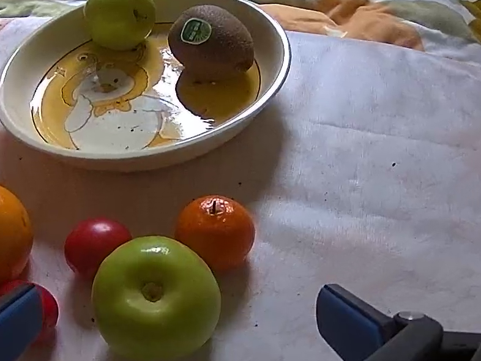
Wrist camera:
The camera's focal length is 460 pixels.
the small red fruit near (93, 239) depth (from camera):
21 cm
the brown kiwi real width:
5 cm
breadth of the green apple near (154, 292):
5 cm
